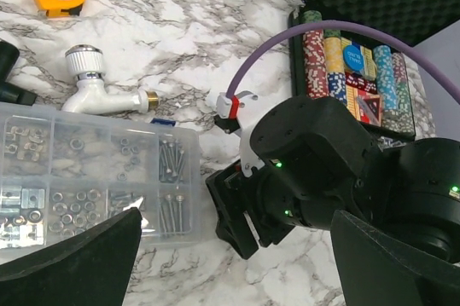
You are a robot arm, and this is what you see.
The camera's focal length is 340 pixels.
Input: left or right of the gripper, the white tap fitting at (90,100)?
a) left
b) right
Output: a)
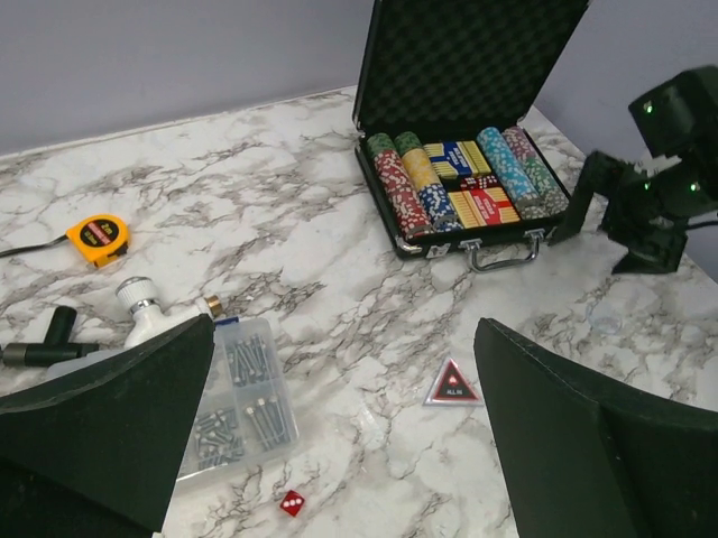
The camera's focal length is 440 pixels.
Input: left or right of the gripper, the white pipe fitting at (138,296)?
a) left
b) right
Output: a)
